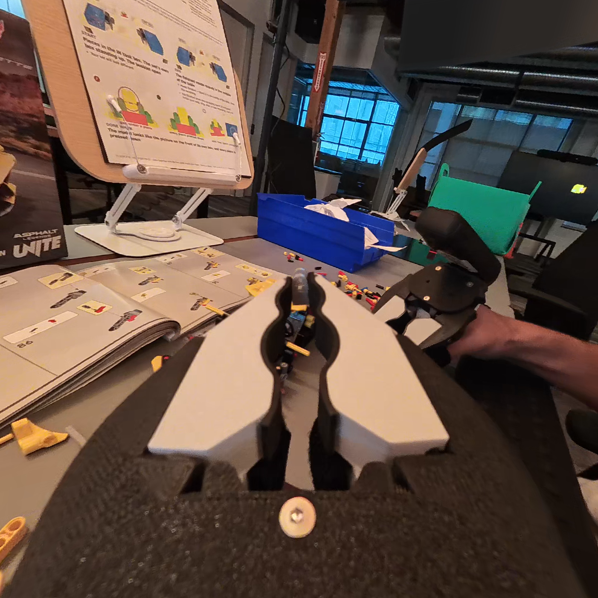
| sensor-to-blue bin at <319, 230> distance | 655 millimeters |
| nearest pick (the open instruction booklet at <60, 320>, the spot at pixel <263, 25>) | the open instruction booklet at <60, 320> |
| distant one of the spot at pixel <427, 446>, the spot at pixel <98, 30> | the spot at pixel <98, 30> |
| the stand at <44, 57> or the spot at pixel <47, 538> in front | the spot at pixel <47, 538> |
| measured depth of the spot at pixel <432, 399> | 73 millimeters |
